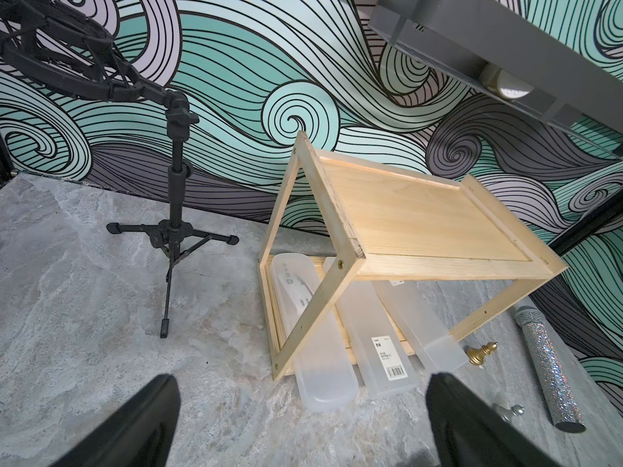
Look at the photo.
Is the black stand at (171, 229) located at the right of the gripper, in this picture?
nope
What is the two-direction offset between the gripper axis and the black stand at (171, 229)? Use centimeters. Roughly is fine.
left by 17 centimeters and down by 6 centimeters
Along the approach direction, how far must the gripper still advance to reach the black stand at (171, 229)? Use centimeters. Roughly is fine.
25 centimeters
